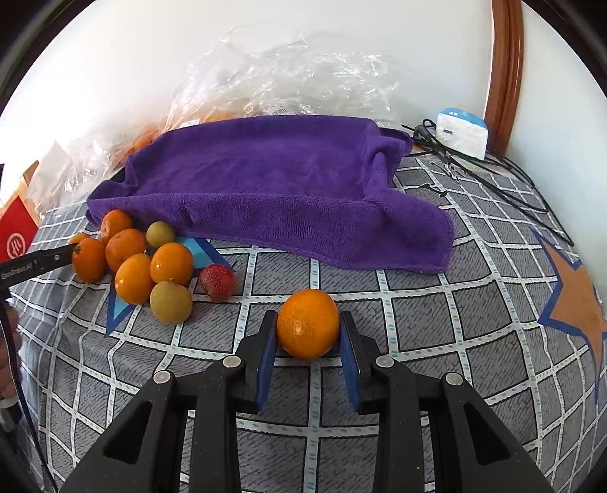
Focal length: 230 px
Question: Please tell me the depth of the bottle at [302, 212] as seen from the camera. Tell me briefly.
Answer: I'd need a view that shows the bottle, and this one doesn't.

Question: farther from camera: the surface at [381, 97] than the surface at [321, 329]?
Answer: Yep.

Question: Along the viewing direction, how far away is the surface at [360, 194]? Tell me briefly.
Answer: Estimated at 7.6 inches.

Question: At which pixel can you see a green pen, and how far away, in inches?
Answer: There isn't a green pen in this view.

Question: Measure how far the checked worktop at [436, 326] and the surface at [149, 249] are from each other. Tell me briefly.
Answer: approx 8.4 inches

